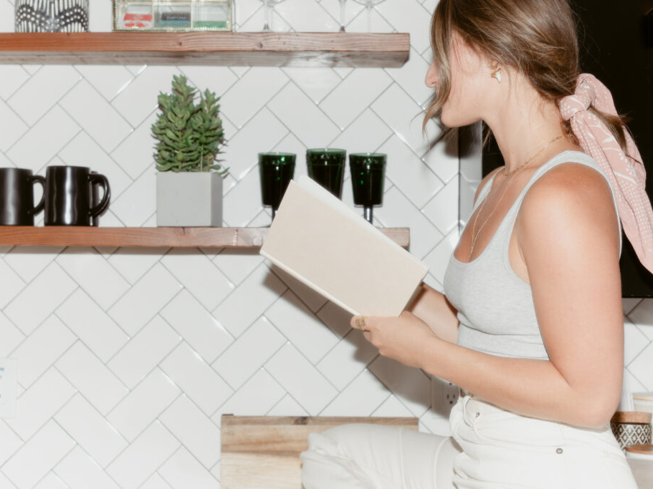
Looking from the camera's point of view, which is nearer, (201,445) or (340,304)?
(340,304)

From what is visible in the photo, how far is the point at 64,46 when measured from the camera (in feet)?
4.54

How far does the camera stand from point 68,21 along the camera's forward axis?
143cm

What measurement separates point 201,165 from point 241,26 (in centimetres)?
37

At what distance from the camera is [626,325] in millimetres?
1551

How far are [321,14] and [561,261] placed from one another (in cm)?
99

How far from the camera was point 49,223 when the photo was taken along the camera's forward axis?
1423mm

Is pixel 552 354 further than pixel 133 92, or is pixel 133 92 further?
pixel 133 92

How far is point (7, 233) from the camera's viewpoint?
4.58 ft

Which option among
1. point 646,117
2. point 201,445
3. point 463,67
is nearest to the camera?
point 463,67

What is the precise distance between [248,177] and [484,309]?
2.58 ft

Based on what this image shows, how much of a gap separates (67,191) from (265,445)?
26.7 inches

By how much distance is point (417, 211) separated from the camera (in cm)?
157

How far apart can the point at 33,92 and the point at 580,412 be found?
1361 mm

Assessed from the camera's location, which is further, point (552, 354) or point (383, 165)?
point (383, 165)

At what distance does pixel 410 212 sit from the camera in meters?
1.57

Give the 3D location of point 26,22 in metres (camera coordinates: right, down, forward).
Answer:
(-0.63, -0.46, 1.43)

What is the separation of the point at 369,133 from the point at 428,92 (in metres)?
0.16

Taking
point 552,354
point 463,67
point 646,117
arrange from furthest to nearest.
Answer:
1. point 646,117
2. point 463,67
3. point 552,354

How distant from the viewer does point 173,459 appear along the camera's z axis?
1.55 meters

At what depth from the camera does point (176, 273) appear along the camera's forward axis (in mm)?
1569

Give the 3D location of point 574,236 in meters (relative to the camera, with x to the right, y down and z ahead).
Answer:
(0.28, -0.01, 0.78)

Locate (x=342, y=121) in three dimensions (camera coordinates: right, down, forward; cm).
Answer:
(4, -28, 157)
